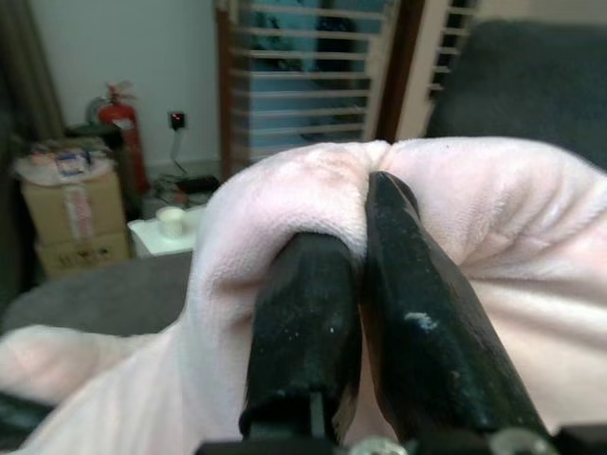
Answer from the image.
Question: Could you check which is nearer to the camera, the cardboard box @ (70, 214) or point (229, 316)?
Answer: Point (229, 316)

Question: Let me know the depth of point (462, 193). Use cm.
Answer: 8.5 cm

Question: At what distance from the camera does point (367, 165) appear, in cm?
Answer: 8.8 cm

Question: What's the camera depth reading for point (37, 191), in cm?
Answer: 97.0 cm

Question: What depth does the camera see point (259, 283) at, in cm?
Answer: 7.2 cm

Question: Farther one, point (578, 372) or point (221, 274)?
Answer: Point (578, 372)

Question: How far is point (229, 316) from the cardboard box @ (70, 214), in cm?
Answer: 113.2 cm

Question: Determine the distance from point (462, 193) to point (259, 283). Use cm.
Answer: 4.9 cm

